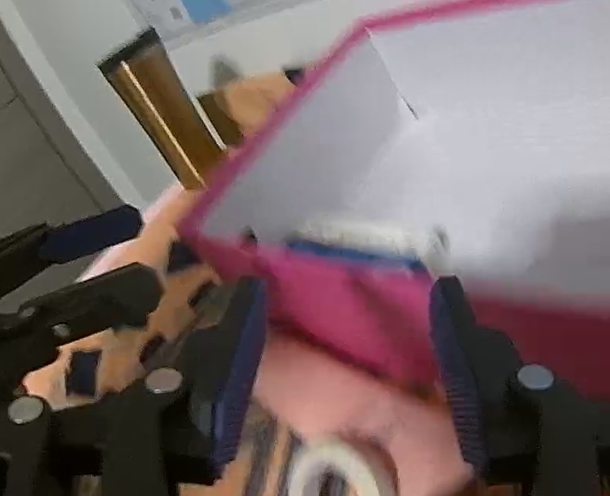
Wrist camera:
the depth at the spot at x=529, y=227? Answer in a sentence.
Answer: The camera sees the spot at x=529, y=227 at a depth of 10.6 in.
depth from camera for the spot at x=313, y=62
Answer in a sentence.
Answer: The camera is separated from the spot at x=313, y=62 by 21.3 in.
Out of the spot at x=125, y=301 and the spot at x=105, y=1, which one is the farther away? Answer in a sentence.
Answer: Comparing the spot at x=105, y=1 and the spot at x=125, y=301, the more distant object is the spot at x=105, y=1.
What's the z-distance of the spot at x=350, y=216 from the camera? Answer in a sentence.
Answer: In this image, the depth of the spot at x=350, y=216 is roughly 14.8 in.
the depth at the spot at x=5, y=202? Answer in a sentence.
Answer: The camera's distance to the spot at x=5, y=202 comes out to 49.0 in.
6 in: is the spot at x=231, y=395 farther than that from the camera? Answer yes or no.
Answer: No
